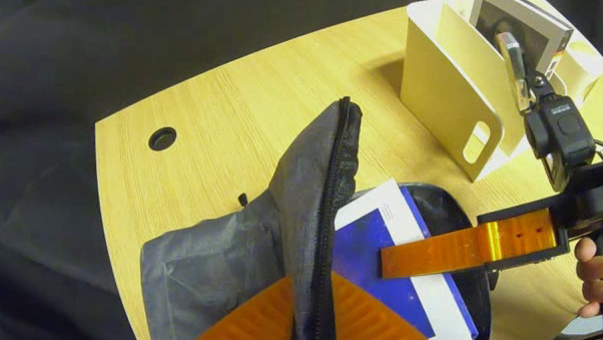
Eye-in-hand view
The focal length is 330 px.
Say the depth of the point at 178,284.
about 366 mm

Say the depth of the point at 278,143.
about 520 mm

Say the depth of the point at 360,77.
about 596 mm

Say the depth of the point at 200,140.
about 538 mm

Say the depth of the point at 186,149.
about 532 mm

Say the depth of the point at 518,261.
about 170 mm

